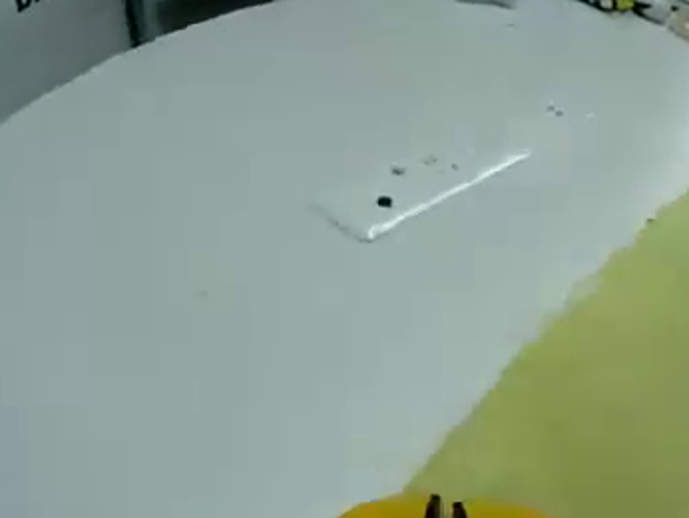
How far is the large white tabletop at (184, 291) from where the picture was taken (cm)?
Somewhere near 22.7 centimeters.

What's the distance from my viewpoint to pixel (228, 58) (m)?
It's about 0.472 meters away.

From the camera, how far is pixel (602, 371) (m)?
I'd estimate 0.174 meters.

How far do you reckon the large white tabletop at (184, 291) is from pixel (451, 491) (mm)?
About 171 millimeters apart.

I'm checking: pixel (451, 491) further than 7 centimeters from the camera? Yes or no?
yes

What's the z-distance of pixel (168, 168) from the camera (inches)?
Pixel (168, 168) sits about 12.3 inches away.

